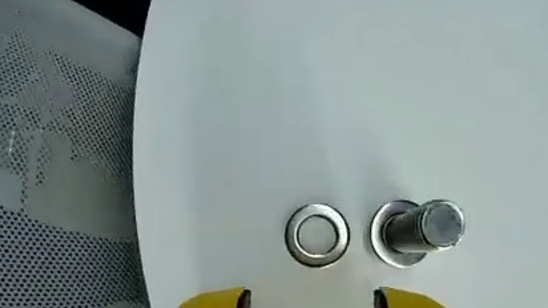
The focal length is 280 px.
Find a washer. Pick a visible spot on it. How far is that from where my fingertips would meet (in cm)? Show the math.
Where the fingertips would meet: pixel (324, 283), depth ≈ 12.8 cm
Washer: pixel (311, 210), depth ≈ 16.2 cm
Ahead = object depth - fingertip depth = 16.2 - 12.8 = 3.4 cm
Right of the fingertips ≈ -0.5 cm
Down from the fingertips ≈ -3.1 cm
Total distance = √(ahead² + right² + down²) = √(3.4² + (-0.5)² + (-3.1)²) = 4.6 cm
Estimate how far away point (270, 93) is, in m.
0.188
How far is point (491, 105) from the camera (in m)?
0.175
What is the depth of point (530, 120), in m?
0.169
